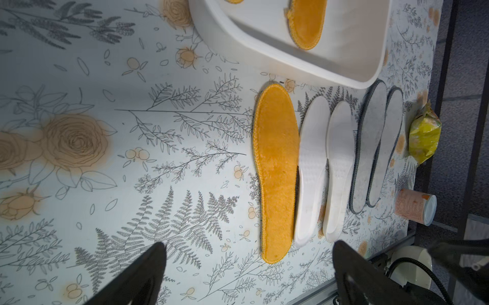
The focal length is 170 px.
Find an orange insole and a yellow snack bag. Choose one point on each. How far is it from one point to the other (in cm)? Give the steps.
Orange insole: at (275, 130), depth ≈ 23.0 cm
Yellow snack bag: at (425, 130), depth ≈ 41.3 cm
Gap across the image ≈ 39.2 cm
Depth gap = 41.3 − 23.0 = 18.3 cm
Distance = √(gap across the image² + depth gap²) = √(39.2² + 18.3²) = 43.3 cm
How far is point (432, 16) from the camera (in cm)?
44.8
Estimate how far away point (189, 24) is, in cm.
17.1
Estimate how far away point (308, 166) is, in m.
0.270
